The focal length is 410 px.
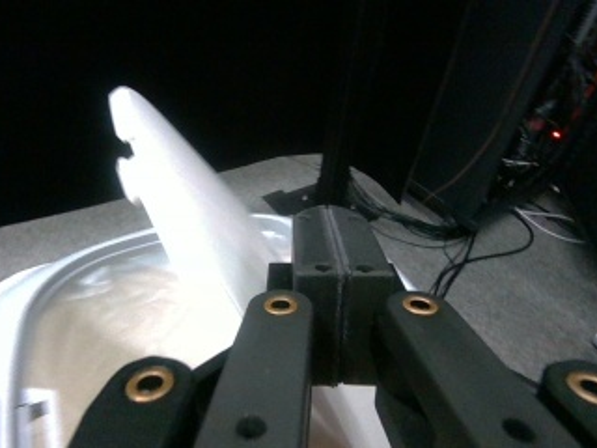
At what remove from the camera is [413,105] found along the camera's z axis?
1.307 m

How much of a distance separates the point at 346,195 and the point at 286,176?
10.04 inches

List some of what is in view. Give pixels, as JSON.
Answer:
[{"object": "tilted lid", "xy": [178, 215]}]

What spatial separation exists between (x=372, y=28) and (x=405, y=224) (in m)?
0.746

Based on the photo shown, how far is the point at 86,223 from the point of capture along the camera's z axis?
1459 millimetres

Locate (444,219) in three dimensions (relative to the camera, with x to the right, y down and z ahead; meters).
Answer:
(0.560, -0.018, 1.573)

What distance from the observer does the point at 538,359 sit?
119.8cm

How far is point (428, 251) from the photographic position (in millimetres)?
1526

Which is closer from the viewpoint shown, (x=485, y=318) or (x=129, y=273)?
(x=129, y=273)

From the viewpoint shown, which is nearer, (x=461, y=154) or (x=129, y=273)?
(x=129, y=273)

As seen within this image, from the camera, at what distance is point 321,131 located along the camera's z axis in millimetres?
1651

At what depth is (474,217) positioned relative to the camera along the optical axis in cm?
151.1

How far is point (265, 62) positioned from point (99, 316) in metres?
1.239

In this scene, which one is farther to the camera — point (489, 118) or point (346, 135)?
point (346, 135)

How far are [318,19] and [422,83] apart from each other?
0.405m

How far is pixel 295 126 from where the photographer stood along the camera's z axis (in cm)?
156.6

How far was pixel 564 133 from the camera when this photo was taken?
5.376ft

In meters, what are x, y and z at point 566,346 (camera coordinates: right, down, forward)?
(0.810, 0.371, 1.247)
